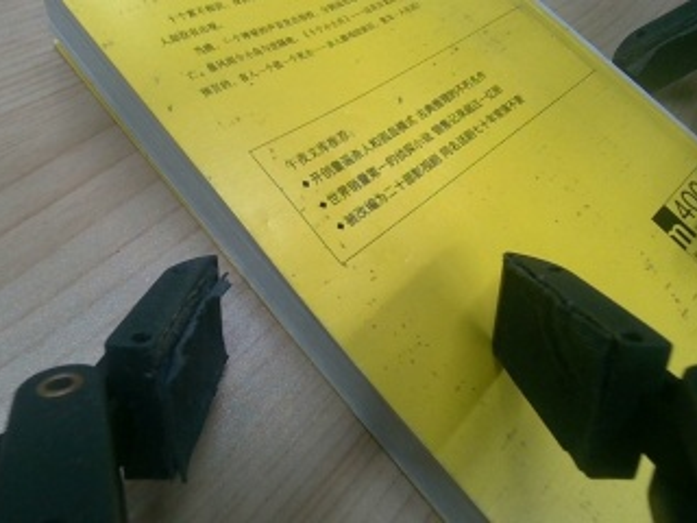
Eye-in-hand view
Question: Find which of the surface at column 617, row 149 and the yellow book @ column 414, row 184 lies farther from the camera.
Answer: the surface at column 617, row 149

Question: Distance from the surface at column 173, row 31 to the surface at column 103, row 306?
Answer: 63 mm

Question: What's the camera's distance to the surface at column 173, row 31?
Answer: 100 mm

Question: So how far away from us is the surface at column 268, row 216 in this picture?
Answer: 90 mm

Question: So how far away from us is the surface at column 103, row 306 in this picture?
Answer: 102 mm

